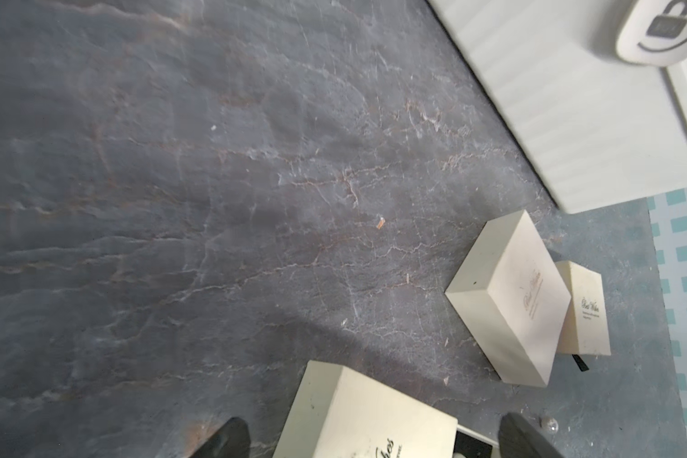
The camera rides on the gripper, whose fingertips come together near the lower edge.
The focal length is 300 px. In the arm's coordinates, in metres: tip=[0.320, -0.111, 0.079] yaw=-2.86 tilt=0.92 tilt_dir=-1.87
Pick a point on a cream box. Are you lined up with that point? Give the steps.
Cream box: pixel (509, 296)
Going straight down, the gripper lands at: (324, 417)
Error right in the image ≈ 0.139 m
Error up in the image ≈ 0.058 m
Image right, in the arm's axes = (cos(yaw), sin(yaw)) = (cos(-2.86), sin(-2.86)) = (-0.961, -0.278)
Image up, in the arm's axes = (-sin(yaw), cos(yaw)) = (0.278, -0.961)
Move = error right × image right + error up × image up = 0.139 × (-0.961, -0.278) + 0.058 × (0.278, -0.961) = (-0.117, -0.094) m
Goal = tip + move = (0.320, -0.111) + (-0.117, -0.094) = (0.203, -0.205) m
Distance to move = √((-0.117)² + (-0.094)²) = 0.150 m
Lined up (within 0.02 m)? 0.150 ≥ 0.02, so no
